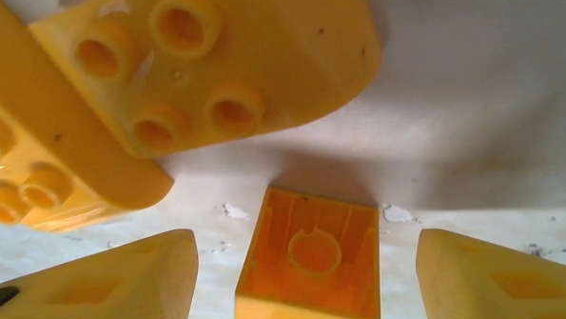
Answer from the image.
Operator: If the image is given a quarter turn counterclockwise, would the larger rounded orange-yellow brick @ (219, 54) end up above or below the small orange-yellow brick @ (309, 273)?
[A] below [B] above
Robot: A
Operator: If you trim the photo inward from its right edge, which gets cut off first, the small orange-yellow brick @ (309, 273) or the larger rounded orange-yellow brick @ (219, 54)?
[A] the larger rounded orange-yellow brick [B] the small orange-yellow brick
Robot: B
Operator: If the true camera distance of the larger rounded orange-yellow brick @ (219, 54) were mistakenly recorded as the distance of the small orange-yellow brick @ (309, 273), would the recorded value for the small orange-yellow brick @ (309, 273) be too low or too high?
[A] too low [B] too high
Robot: A
